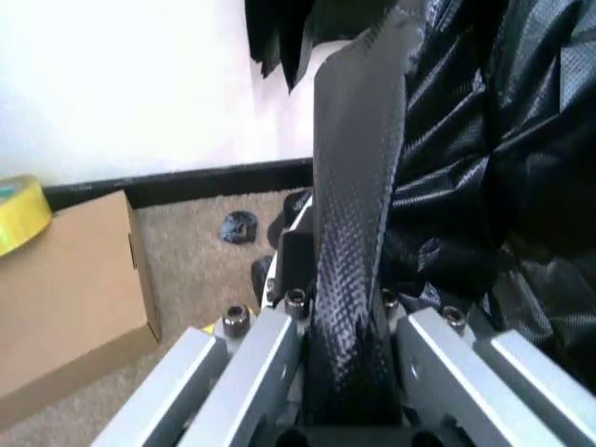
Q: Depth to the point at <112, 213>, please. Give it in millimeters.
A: 451
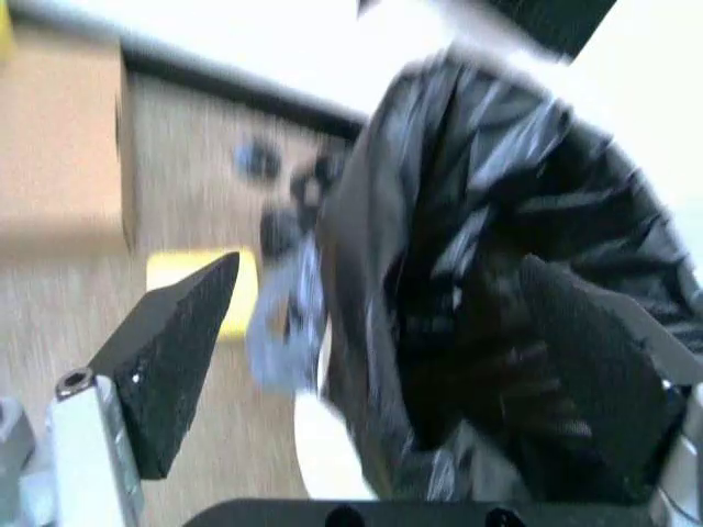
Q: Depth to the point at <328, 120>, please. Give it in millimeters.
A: 537
